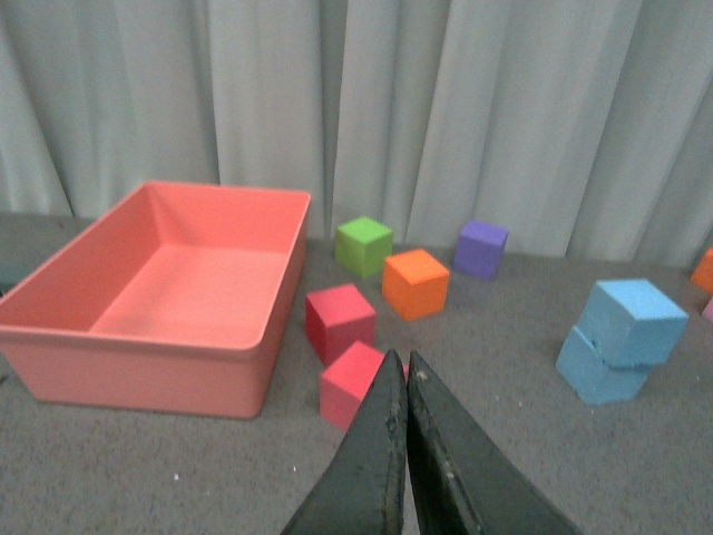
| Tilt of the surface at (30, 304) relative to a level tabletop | 88° |
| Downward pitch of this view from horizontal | 32° |
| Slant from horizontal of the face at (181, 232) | 87° |
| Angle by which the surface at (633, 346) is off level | 89° |
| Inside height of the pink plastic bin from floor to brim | 10.0 centimetres |
